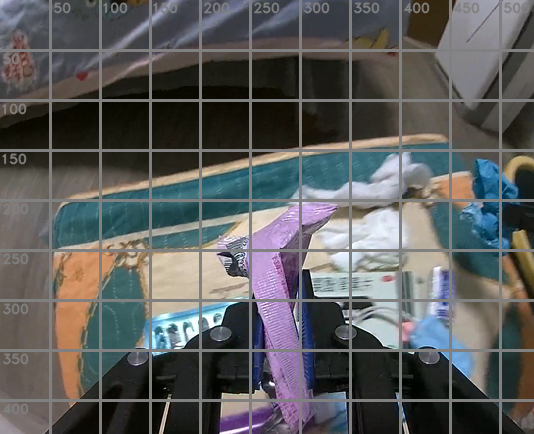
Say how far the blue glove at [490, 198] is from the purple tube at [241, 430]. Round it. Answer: about 25 cm
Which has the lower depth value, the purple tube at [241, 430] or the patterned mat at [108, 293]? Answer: the purple tube
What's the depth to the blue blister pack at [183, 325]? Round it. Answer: about 20 cm
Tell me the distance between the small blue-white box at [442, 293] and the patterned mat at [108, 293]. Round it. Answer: about 31 cm
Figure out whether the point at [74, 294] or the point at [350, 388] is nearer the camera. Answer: the point at [350, 388]
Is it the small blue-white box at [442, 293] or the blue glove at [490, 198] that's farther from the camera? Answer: the small blue-white box
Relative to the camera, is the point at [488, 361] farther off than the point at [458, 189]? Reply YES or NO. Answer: NO
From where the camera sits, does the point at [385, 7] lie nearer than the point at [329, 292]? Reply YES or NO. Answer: NO
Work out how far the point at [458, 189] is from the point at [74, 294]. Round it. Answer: about 45 cm
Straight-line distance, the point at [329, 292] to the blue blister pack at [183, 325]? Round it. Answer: about 12 cm
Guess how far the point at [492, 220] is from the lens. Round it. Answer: about 16 cm
